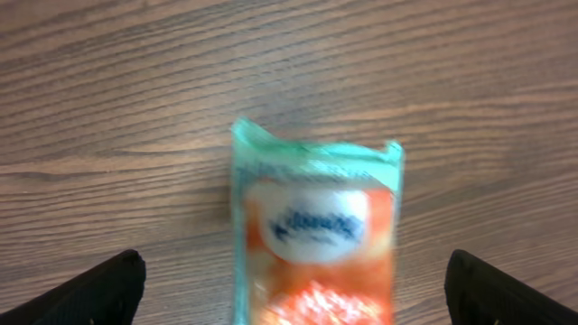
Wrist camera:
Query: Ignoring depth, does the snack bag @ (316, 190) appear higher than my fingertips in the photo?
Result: Yep
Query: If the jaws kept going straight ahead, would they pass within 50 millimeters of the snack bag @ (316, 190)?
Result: Yep
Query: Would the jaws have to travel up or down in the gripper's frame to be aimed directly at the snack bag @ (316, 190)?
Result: up
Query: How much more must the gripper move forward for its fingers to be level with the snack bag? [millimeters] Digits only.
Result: 14
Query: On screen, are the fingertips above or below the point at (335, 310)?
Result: Above
